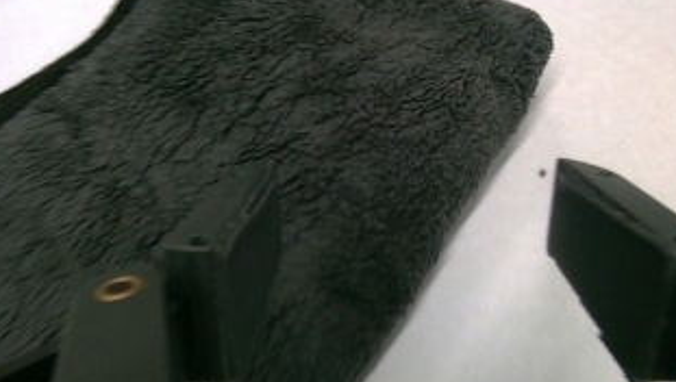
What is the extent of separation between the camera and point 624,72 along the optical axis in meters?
0.169

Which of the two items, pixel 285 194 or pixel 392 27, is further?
pixel 392 27

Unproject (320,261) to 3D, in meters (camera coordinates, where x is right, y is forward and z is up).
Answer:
(-0.004, 0.131, -0.019)

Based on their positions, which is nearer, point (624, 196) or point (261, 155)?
point (624, 196)

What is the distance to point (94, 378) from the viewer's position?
0.171 ft

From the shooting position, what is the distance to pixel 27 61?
0.645 feet

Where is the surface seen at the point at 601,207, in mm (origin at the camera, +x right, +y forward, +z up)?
(46, 79, -3)

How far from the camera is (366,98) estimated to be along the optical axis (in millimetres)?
147

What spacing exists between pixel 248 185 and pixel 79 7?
17.1 centimetres

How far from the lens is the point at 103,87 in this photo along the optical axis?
16.0cm

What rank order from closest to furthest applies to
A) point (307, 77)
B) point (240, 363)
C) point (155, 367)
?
point (155, 367)
point (240, 363)
point (307, 77)

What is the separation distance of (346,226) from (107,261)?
0.222ft

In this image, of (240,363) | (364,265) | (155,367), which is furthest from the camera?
(364,265)

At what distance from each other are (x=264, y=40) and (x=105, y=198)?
0.071m

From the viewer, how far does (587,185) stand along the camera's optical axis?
0.086 metres

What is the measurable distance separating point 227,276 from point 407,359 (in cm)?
8.6

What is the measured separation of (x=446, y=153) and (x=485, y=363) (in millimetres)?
62

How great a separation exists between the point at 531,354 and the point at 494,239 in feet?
0.115

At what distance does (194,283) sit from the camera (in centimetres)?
6.8

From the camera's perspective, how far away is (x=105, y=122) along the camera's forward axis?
0.510 feet

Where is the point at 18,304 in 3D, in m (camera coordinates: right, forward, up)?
(-0.086, 0.134, -0.031)

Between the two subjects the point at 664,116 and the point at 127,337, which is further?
the point at 664,116

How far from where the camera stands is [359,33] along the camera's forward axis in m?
0.161
